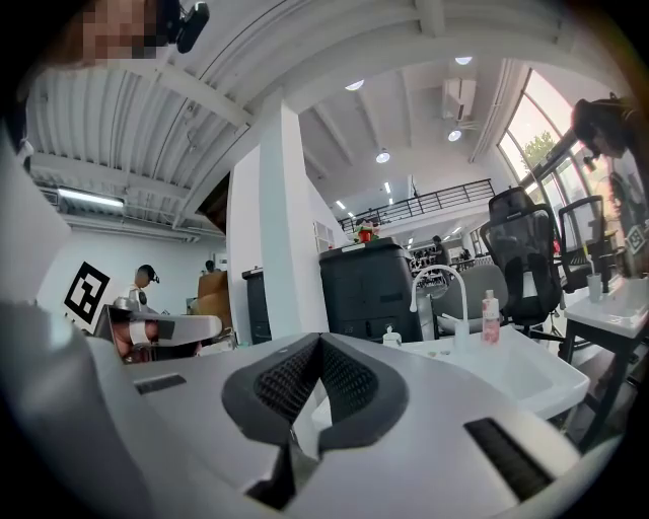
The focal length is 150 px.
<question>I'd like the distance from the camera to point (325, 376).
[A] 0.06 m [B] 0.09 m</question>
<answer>[B]</answer>
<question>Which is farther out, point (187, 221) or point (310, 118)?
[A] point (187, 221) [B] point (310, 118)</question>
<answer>[B]</answer>
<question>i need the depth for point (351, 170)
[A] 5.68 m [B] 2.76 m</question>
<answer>[A]</answer>
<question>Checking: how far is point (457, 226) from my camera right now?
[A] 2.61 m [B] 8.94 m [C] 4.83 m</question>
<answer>[C]</answer>
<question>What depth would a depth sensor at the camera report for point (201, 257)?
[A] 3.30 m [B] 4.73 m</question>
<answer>[A]</answer>
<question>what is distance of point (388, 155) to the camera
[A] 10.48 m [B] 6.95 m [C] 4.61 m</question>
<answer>[C]</answer>
